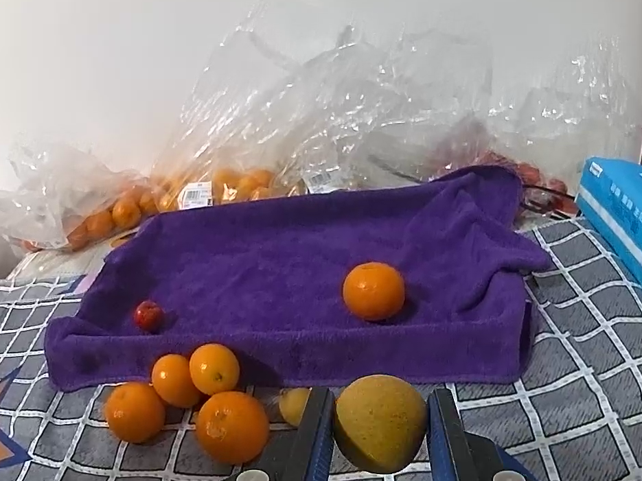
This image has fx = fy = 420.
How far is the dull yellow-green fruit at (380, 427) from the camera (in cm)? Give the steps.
Actual span ≈ 2.6 cm
Opposite edges: (380, 375), (380, 474)
Span in pixels = 474 − 375 = 99 px
Depth = focal length × actual span ÷ span in pixels = 420 × 2.6 ÷ 99 = 11.0 cm
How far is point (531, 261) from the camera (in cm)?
29.2
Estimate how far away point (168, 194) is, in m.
0.484
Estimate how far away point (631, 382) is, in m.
0.224
